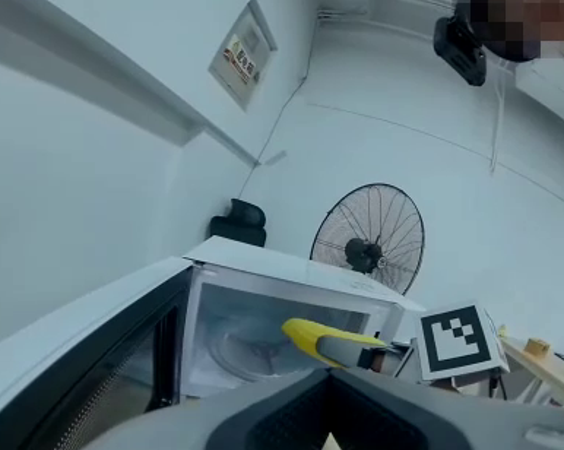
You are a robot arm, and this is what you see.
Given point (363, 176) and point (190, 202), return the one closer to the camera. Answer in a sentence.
It looks like point (190, 202) is nearer.
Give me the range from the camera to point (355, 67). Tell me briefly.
Approximately 5.6 feet.
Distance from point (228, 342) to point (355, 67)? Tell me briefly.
Just about 7.1 feet.
